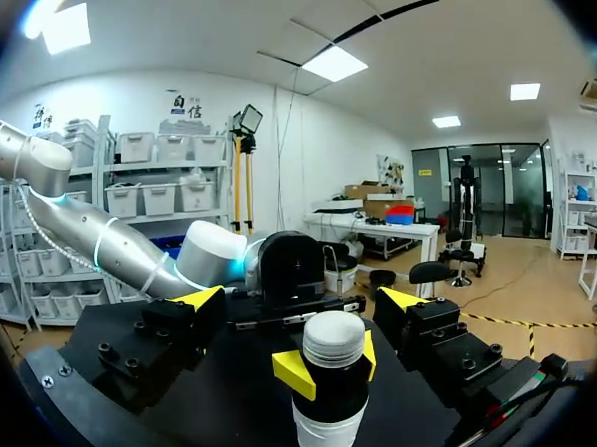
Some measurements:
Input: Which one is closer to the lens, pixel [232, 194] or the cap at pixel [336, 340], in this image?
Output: The cap at pixel [336, 340]
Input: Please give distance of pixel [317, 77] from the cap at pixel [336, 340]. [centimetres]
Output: 284cm
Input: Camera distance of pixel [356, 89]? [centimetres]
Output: 248cm
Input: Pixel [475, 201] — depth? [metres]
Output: 2.02m
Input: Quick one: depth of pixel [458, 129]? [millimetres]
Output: 3205mm
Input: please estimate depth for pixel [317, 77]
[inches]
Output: 86in
